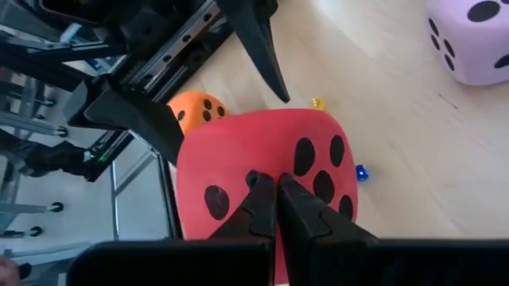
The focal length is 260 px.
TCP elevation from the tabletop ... 19 centimetres
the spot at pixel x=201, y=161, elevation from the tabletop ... 20 centimetres
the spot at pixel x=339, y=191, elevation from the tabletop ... 14 centimetres
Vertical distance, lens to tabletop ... 29 centimetres
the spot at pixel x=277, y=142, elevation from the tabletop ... 20 centimetres
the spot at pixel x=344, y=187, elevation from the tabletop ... 14 centimetres
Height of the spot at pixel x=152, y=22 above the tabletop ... 22 centimetres
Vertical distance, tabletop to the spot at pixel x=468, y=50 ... 6 centimetres
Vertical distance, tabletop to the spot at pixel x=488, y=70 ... 4 centimetres
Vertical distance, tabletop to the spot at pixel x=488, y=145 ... 0 centimetres
